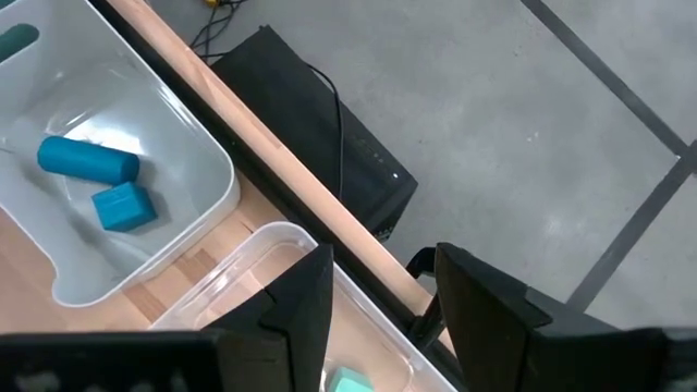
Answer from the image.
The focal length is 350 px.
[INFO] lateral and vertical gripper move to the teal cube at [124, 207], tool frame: 19.4 centimeters to the left, 4.9 centimeters down
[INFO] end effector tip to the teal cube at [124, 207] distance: 25.6 centimeters
